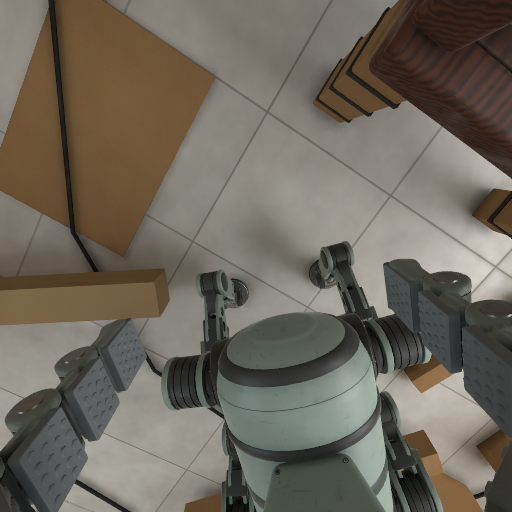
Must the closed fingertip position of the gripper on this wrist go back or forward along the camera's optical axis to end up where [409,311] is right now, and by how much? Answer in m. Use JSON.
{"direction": "back", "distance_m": 0.025}

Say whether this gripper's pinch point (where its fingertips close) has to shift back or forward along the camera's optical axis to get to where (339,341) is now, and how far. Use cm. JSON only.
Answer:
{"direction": "forward", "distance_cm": 31.8}

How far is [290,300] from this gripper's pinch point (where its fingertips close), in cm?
84.1

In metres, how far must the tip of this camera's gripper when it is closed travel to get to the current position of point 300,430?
0.38

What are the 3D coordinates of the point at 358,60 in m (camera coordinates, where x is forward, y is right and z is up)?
(0.451, 0.146, 0.278)

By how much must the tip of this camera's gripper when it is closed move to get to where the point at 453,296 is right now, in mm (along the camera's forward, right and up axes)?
(-44, 63, 13)

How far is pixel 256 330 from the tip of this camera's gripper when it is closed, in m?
0.37

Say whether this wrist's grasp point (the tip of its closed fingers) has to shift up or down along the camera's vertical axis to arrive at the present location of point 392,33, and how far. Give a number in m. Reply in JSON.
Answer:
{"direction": "up", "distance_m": 0.276}

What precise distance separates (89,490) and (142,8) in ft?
5.18

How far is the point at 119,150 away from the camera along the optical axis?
2.732 ft

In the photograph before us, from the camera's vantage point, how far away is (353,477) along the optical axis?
0.42 m

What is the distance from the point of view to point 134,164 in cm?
84.4

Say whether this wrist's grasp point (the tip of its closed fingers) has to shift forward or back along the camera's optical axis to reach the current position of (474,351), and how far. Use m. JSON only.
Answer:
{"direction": "back", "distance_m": 0.063}

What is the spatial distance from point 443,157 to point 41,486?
99.4 cm

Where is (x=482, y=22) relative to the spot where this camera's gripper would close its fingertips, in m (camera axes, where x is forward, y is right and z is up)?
(0.117, 0.187, 0.220)

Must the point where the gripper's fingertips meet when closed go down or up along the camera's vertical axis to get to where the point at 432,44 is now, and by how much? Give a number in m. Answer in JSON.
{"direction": "up", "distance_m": 0.246}

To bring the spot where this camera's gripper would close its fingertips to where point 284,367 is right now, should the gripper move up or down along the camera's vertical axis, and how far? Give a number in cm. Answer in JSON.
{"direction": "down", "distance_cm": 12.9}

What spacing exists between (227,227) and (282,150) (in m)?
0.26

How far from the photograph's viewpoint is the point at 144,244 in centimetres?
91.9

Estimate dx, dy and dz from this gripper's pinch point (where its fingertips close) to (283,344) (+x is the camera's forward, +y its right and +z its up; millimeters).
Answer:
(316, 39, -103)
